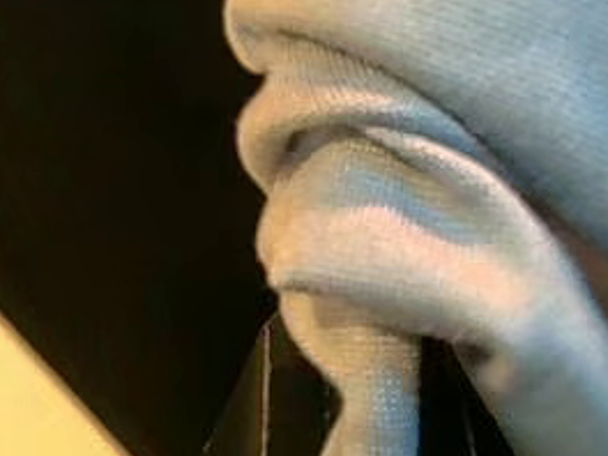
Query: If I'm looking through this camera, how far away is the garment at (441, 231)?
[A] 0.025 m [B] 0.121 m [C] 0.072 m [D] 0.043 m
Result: C
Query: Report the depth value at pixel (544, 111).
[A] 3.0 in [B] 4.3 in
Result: A
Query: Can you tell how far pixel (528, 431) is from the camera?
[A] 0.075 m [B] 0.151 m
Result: A
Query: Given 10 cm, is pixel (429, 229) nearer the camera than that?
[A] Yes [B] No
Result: A
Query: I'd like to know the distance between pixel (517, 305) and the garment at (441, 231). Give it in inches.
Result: 0.3 in
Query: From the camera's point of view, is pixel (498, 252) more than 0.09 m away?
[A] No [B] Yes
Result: A
